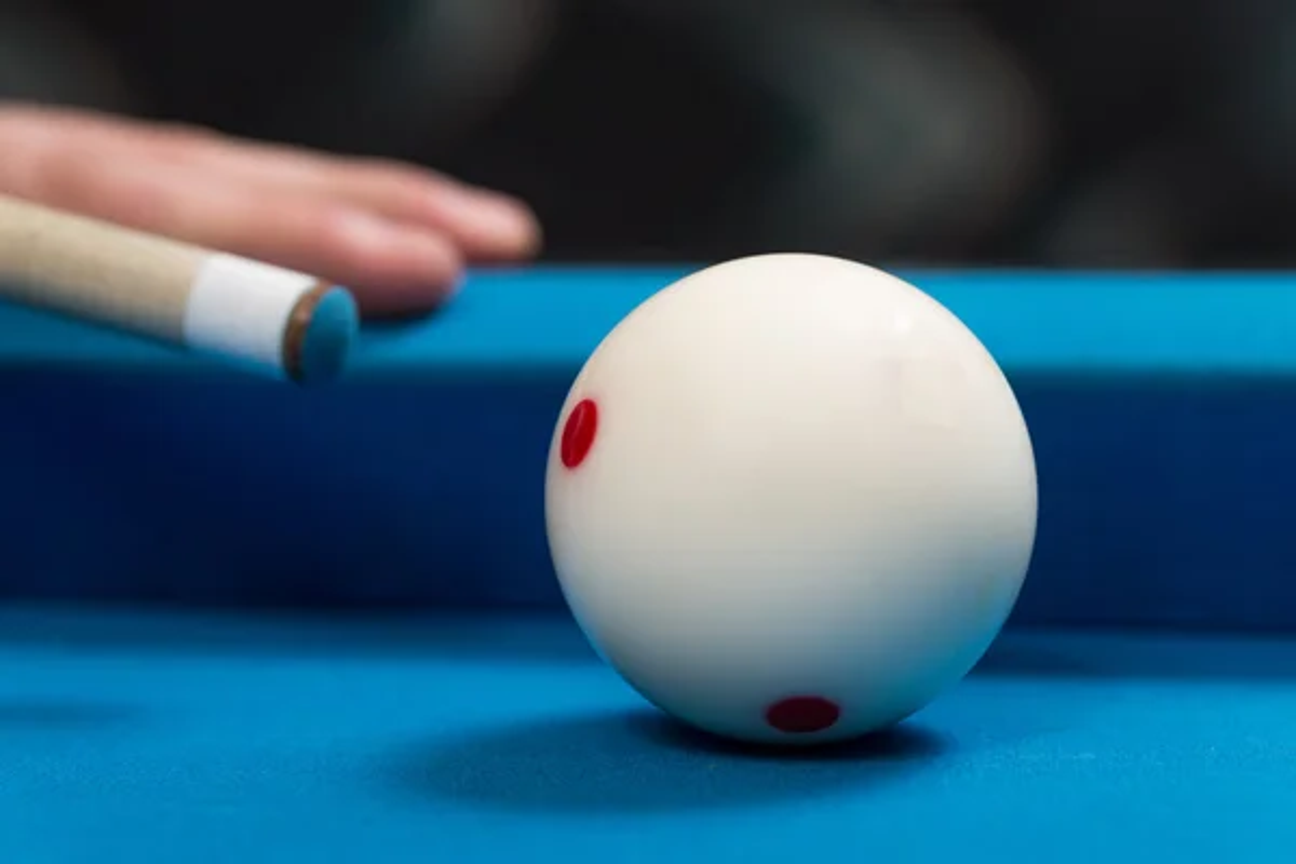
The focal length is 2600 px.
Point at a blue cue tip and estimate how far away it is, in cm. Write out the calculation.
Pixel: (320, 335)
Edges: (301, 383), (342, 288)
Apparent size = √((342 − 301)² + (383 − 288)²) = 103 px
Physical size ≈ 1.2 cm
Depth = focal length × physical size ÷ apparent size = 2600 × 1.2 ÷ 103 = 30.3 cm
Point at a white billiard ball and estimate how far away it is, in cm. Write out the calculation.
Pixel: (789, 497)
Edges: (551, 459), (1031, 541)
Apparent size = √((1031 − 551)² + (541 − 459)²) = 487 px
Physical size ≈ 5.8 cm
Depth = focal length × physical size ÷ apparent size = 2600 × 5.8 ÷ 487 = 31.0 cm
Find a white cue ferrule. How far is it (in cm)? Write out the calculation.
Pixel: (243, 309)
Edges: (184, 316), (318, 284)
Apparent size = √((318 − 184)² + (316 − 284)²) = 138 px
Physical size ≈ 1.6 cm
Depth = focal length × physical size ÷ apparent size = 2600 × 1.6 ÷ 138 = 30.1 cm
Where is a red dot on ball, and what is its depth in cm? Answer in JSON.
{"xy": [802, 713], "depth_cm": 31.3}
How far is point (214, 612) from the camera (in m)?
0.424
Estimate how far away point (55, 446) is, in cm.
42.4
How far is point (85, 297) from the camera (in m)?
0.313
